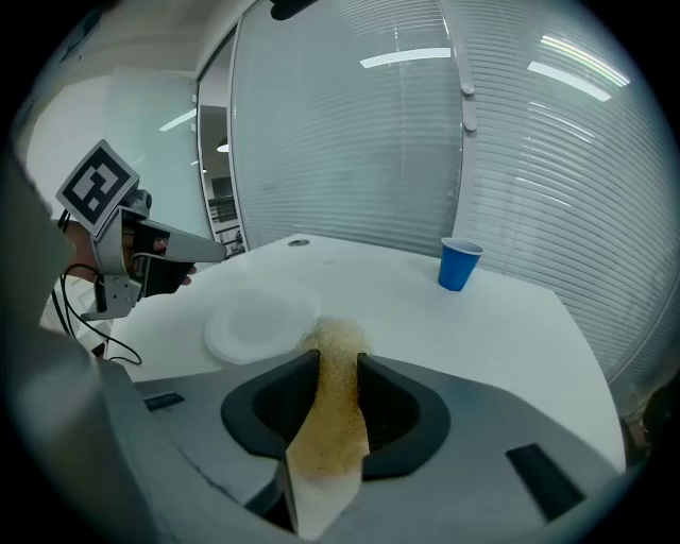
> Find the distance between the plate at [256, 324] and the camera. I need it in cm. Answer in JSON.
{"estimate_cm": 19.2}
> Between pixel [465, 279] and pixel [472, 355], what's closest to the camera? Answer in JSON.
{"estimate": "pixel [472, 355]"}
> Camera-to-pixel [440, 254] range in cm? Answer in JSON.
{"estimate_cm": 40.1}
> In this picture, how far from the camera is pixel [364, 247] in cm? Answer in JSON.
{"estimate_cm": 42.8}
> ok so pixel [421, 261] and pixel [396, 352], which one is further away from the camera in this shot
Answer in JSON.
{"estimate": "pixel [421, 261]"}
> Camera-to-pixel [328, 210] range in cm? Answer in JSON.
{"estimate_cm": 54.2}
